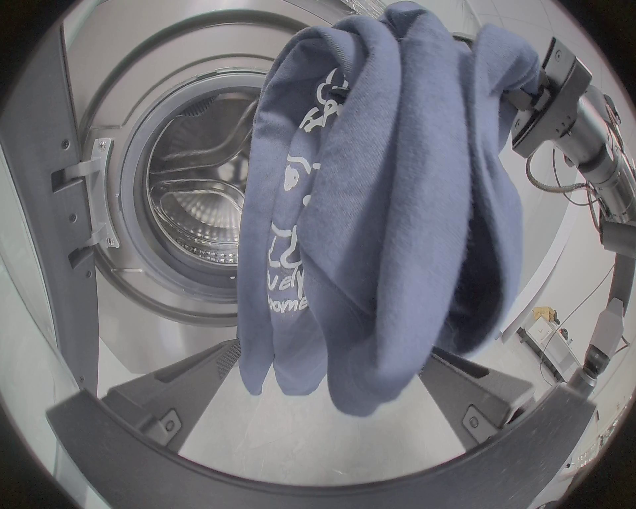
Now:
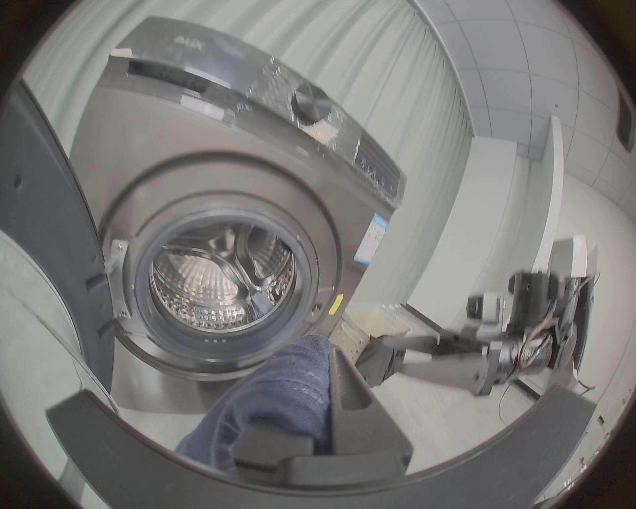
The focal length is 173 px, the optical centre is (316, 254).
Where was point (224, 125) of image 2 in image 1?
out of view
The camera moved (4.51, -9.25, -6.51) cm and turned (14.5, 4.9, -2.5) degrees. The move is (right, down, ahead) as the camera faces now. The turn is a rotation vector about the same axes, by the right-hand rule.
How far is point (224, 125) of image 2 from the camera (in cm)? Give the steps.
Same point in image 1: out of view, so can't triangulate
Depth by eye: about 16.4 cm
